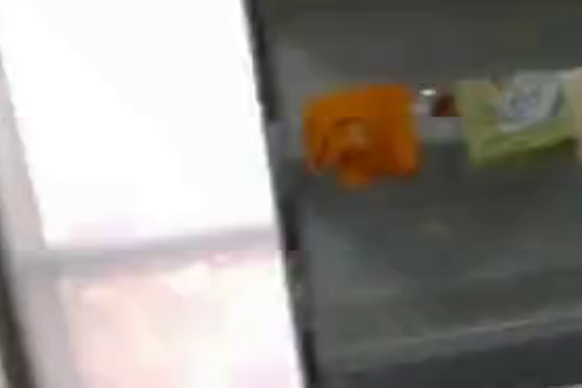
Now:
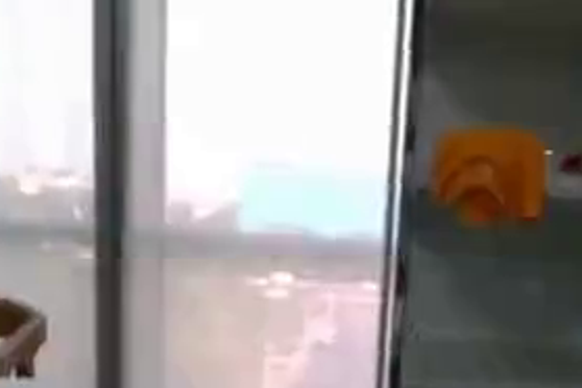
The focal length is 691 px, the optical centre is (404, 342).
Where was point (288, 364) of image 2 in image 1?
[217, 356]
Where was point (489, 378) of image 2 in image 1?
[404, 331]
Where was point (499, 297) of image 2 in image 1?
[401, 248]
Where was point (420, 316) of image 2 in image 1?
[326, 284]
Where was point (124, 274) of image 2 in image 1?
[18, 305]
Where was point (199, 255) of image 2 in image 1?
[92, 270]
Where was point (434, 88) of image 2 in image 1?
[291, 53]
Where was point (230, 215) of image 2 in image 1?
[114, 223]
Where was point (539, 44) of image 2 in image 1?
out of view
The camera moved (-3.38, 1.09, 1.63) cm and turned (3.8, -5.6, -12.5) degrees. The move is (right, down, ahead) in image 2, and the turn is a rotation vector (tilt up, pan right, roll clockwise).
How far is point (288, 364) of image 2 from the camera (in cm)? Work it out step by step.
Match in image 1: (217, 356)
Lens distortion: small
With the camera's turn undone = (217, 356) rotated by (-3.8, 5.6, 12.5) degrees = (284, 368)
Disparity in x = 284 - 288 = -4 px, too small to triangulate
Depth by eye ≈ 173.8 cm
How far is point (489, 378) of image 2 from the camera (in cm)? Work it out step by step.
Match in image 1: (404, 331)
Lens distortion: small
With the camera's turn undone = (404, 331) rotated by (-3.8, 5.6, 12.5) degrees = (469, 384)
Disparity in x = 469 - 489 = -20 px
Pixels from centre = 469 - 404 = 65 px
Depth = (focal length · move right - pixels from centre · move ahead) / disparity = (691 · (-3.38) - 65 · 1.63) / (-20) = (-2335.58 - 105.95) / (-20) = -2441.53 / (-20) = 122.1 cm
